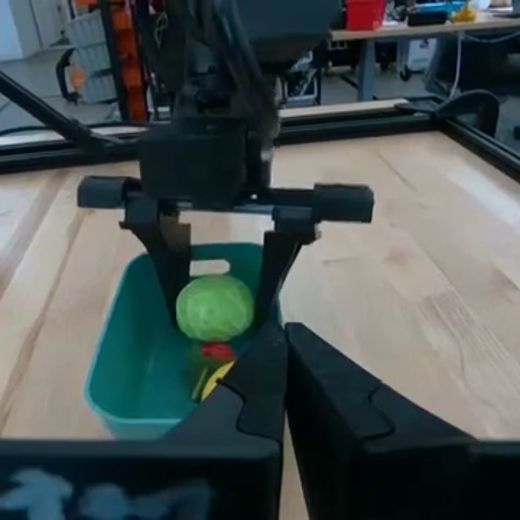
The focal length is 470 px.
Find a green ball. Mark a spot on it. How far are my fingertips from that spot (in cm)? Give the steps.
Where the fingertips would meet: pixel (281, 342), depth ≈ 10.9 cm
Green ball: pixel (215, 298), depth ≈ 28.9 cm
Forward = object depth − fingertip depth = 28.9 − 10.9 = 18.0 cm
Right of the fingertips ≈ -2.3 cm
Down from the fingertips ≈ 0.4 cm
Total distance = √(forward² + right² + down²) = √(18.0² + (-2.3)² + 0.4²) = 18.2 cm
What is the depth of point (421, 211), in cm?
49.1
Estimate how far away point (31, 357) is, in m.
0.342
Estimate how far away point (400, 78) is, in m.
3.509
